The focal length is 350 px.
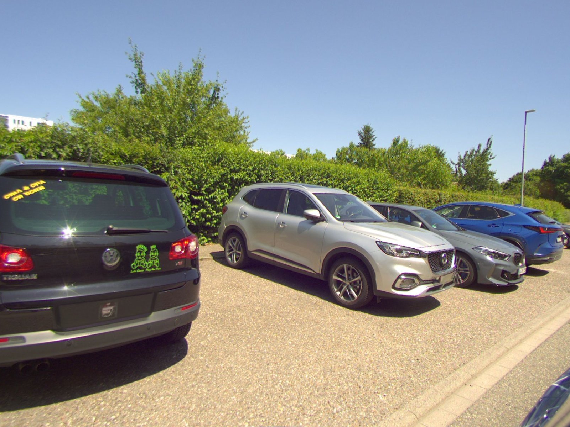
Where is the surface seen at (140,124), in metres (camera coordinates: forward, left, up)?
(9.63, 3.95, 2.36)

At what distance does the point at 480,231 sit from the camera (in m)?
7.39

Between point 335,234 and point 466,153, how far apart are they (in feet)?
92.5

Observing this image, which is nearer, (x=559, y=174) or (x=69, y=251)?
(x=69, y=251)

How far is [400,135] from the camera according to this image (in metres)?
18.1

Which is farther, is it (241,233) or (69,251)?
(241,233)

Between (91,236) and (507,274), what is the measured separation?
22.2 feet

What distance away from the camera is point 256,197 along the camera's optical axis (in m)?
6.68

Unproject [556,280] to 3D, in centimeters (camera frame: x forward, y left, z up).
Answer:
(777, -590, -141)

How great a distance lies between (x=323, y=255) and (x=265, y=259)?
1.38m

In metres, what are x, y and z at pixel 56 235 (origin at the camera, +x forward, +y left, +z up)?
(2.12, 1.38, -0.13)

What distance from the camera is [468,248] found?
653cm

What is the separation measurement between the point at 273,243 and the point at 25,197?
411 centimetres

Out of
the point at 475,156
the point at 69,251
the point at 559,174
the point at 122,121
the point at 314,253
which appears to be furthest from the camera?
the point at 559,174

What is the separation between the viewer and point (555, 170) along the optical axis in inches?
2884

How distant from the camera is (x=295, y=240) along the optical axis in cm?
565

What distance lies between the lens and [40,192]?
2.41 meters

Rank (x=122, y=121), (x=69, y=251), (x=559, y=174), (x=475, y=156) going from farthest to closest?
(x=559, y=174) > (x=475, y=156) > (x=122, y=121) > (x=69, y=251)

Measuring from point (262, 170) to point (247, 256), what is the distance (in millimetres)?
3501

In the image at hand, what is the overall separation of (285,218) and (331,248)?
3.66 feet

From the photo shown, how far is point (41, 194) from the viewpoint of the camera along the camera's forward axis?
2.22m

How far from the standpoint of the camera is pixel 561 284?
7.45 metres

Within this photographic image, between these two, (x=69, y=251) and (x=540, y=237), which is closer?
(x=69, y=251)
